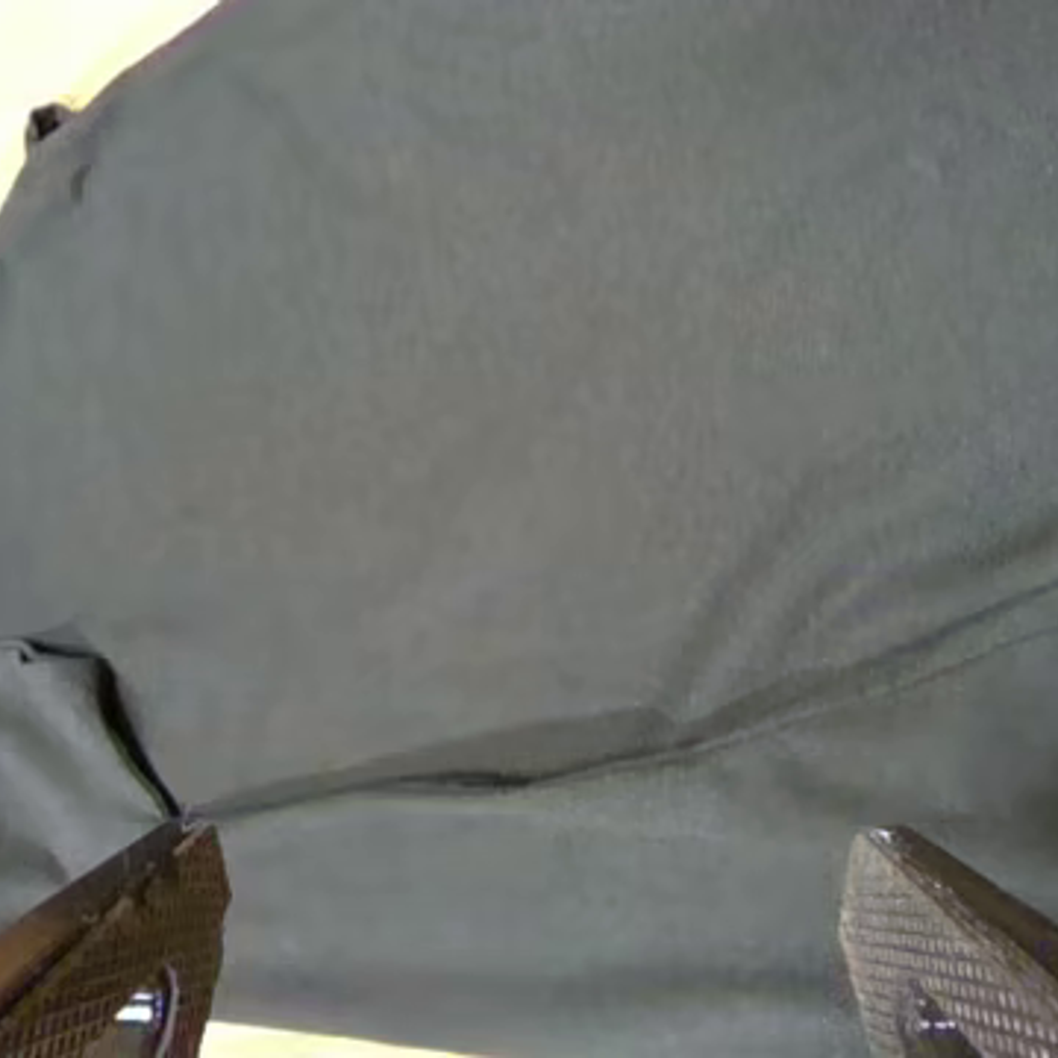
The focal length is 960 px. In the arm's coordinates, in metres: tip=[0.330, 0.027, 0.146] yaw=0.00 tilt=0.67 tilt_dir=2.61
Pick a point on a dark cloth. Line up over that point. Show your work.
Dark cloth: pixel (609, 436)
Going straight down, the gripper lands at: (915, 616)
Gap right in the image ≈ -0.084 m
Gap up in the image ≈ 0.041 m
Image right, in the arm's axes = (cos(yaw), sin(yaw)) = (cos(0.00), sin(0.00)) = (1.000, 0.000)
Image up, in the arm's axes = (-sin(yaw), cos(yaw)) = (0.000, 1.000)
Move = gap right × image right + gap up × image up = -0.084 × (1.000, 0.000) + 0.041 × (0.000, 1.000) = (-0.084, 0.041) m
Target = tip + move = (0.330, 0.027) + (-0.084, 0.041) = (0.246, 0.068) m
Length of the move = √((-0.084)² + 0.041²) = 0.093 m
Lined up to begin with (within 0.02 m)? 0.093 ≥ 0.02, so no
